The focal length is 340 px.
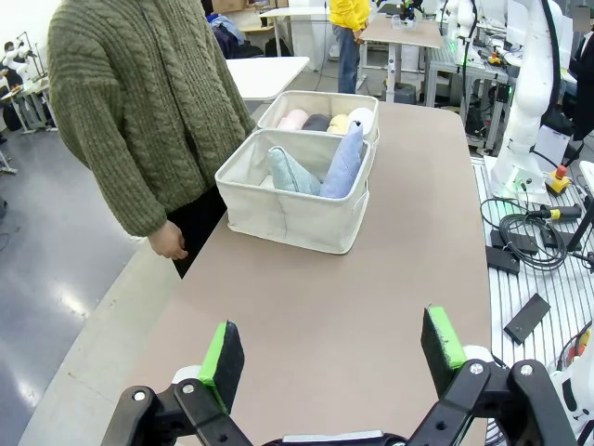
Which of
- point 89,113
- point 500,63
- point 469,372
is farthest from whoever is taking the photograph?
point 500,63

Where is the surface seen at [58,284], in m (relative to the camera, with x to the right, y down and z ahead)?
(-1.556, 0.375, 1.799)

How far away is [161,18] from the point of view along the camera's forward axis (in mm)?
557

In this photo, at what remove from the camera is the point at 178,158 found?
67.1cm

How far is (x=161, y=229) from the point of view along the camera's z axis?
2.121ft

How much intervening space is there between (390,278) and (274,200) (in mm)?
264

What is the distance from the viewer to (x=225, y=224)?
756 millimetres

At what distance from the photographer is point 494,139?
7.610 ft

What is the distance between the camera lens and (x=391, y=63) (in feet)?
7.143

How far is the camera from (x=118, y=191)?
0.569 meters

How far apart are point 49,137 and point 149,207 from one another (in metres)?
4.372

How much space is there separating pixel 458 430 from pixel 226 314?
1.823ft

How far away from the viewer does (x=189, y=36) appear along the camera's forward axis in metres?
0.635

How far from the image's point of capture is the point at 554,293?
0.690 metres

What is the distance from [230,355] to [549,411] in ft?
0.366

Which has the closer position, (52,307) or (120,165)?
(120,165)

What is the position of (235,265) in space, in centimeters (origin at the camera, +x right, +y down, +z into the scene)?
(-12.2, 7.6, 66.9)

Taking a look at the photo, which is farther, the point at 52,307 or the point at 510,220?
the point at 52,307

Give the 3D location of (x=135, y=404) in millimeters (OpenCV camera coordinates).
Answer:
(-49, 54, 84)

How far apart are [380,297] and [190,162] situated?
48.1 cm

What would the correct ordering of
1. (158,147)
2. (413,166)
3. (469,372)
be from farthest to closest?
(413,166) → (158,147) → (469,372)

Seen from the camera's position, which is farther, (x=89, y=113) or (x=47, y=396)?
(x=47, y=396)

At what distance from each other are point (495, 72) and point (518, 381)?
102.81 inches
